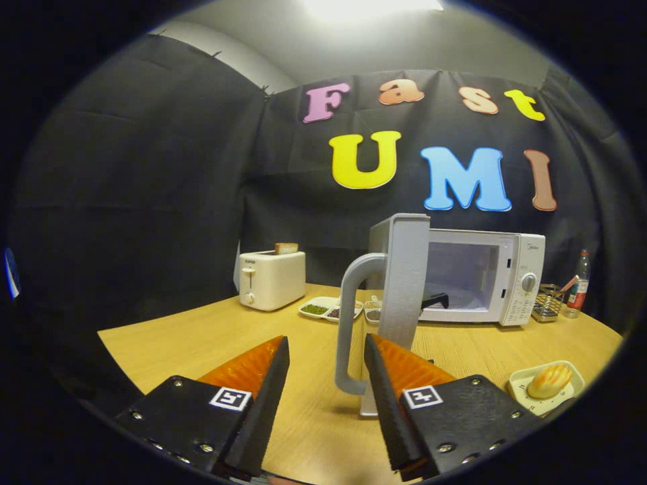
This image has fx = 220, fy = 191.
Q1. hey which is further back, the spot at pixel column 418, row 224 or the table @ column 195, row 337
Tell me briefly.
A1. Looks like the table @ column 195, row 337.

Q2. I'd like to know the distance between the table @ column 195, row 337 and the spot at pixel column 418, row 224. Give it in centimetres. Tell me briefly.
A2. Looks like 45.3 centimeters.

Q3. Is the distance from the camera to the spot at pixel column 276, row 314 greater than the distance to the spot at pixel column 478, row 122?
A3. no

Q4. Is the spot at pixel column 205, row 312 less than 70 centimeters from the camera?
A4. yes

